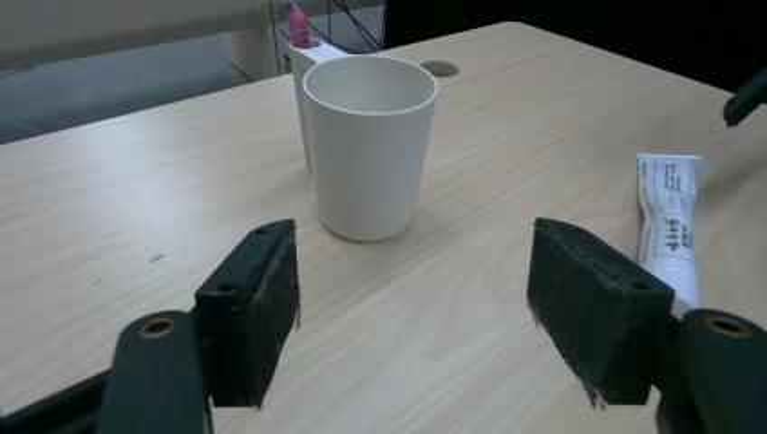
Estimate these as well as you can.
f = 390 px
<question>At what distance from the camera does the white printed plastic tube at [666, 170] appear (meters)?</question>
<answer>0.307 meters</answer>
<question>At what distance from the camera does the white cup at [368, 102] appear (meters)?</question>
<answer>0.259 meters</answer>
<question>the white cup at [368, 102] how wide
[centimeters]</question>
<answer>7.0 centimeters</answer>
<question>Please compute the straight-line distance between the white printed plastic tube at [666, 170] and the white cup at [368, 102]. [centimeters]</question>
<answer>24.1 centimeters</answer>
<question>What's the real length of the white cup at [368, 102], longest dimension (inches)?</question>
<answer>4.5 inches</answer>
